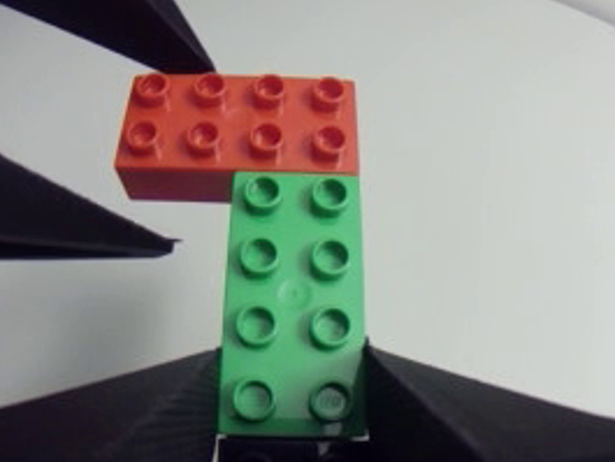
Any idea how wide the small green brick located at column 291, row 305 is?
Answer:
~1.2 inches
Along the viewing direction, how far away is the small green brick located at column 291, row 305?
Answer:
~4.7 inches
